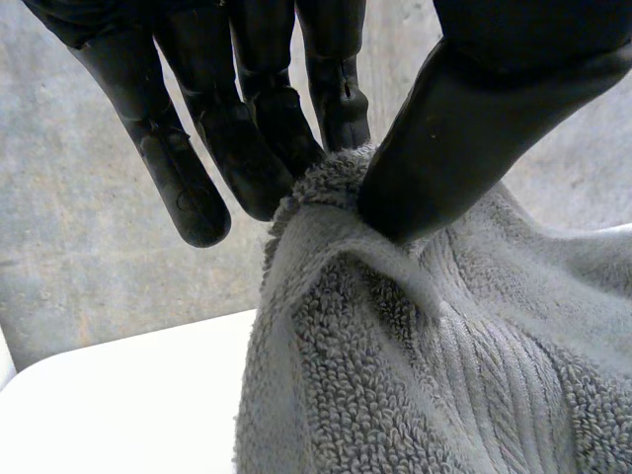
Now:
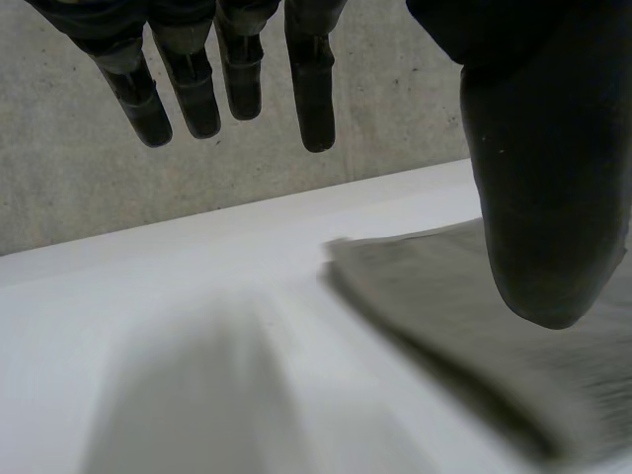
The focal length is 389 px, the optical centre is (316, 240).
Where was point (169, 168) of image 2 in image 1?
[216, 268]
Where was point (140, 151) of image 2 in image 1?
[190, 253]
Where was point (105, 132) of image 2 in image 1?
[158, 237]
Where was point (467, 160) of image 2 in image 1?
hidden
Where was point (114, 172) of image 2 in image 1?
[163, 273]
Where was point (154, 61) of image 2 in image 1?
[210, 172]
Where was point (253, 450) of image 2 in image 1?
out of view
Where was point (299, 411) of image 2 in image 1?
out of view
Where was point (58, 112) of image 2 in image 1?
[117, 219]
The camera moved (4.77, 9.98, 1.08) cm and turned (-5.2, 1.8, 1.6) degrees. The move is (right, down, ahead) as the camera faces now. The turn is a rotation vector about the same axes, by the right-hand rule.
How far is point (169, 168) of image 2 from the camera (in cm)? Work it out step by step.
Same point in image 1: (216, 268)
Lens distortion: small
Corrected for the turn = (216, 268) rotated by (5.2, -1.8, -1.6) degrees = (203, 236)
Shift in y = 236 − 168 = 68 px
Pixels from centre = 236 − 240 = -4 px
Depth = (focal length × move down − pixels from centre × move ahead) / shift = (389 × 9.98 − (-4) × 1.08) / 68 = (3882.22 − (-4.32)) / 68 = 3886.54 / 68 = 57.2 cm
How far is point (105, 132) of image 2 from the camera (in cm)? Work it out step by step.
Same point in image 1: (158, 237)
Lens distortion: small
Corrected for the turn = (158, 237) rotated by (5.2, -1.8, -1.6) degrees = (142, 206)
Shift in y = 206 − 132 = 74 px
Pixels from centre = 206 − 240 = -34 px
Depth = (focal length × move down − pixels from centre × move ahead) / shift = (389 × 9.98 − (-34) × 1.08) / 74 = (3882.22 − (-36.72)) / 74 = 3918.94 / 74 = 53.0 cm
